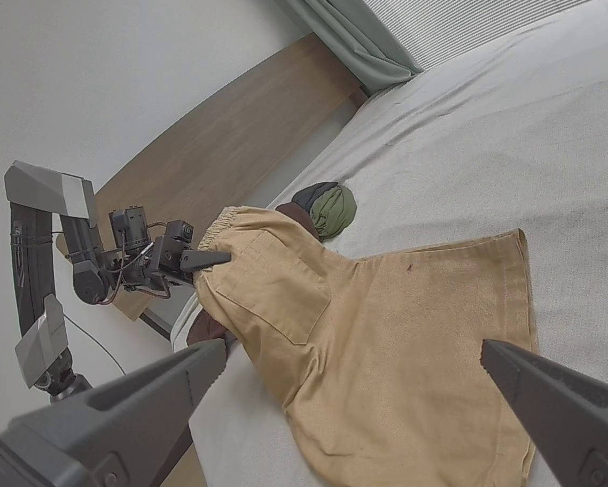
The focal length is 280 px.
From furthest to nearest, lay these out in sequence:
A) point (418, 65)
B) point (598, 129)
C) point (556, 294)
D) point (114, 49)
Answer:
point (418, 65), point (114, 49), point (598, 129), point (556, 294)

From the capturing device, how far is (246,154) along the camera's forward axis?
3.536ft

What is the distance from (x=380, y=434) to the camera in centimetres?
21.1

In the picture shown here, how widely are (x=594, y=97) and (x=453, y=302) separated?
14.73 inches

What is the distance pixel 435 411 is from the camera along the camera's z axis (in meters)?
0.191

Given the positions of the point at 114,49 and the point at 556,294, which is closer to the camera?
the point at 556,294

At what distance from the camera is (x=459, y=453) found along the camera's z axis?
0.153 metres

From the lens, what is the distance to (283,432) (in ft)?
0.977

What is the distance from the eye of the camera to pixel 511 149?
1.030ft

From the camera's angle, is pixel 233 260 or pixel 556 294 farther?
pixel 233 260

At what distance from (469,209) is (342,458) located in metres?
0.311

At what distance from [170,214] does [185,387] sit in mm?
998

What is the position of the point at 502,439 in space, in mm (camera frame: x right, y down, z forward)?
(124, 137, 136)

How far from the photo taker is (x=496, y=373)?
0.079 metres

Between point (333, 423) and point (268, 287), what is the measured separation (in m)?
0.165

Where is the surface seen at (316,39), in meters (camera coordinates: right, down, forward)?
(0.032, -1.041, 1.194)

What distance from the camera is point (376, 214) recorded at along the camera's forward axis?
1.573ft

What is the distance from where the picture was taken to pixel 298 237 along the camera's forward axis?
39.0cm

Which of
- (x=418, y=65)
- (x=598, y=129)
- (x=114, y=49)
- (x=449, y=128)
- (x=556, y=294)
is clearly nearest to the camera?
(x=556, y=294)

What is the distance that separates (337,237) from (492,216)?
305mm

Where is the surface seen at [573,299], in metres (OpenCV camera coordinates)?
(0.208, 0.053, 0.156)

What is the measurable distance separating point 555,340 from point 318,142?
124.3 centimetres

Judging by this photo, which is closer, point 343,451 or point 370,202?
point 343,451
